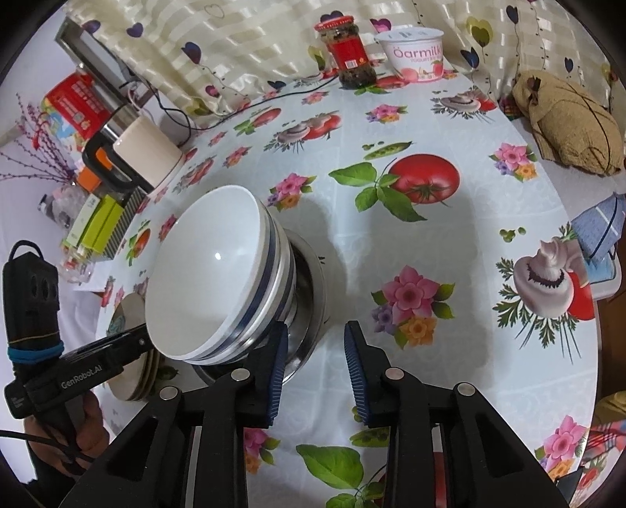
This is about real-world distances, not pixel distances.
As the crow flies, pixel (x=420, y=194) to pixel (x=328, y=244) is 9.3 centimeters.
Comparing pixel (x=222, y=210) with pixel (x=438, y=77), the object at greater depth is pixel (x=438, y=77).
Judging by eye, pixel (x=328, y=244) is 20.3 centimeters from the camera.
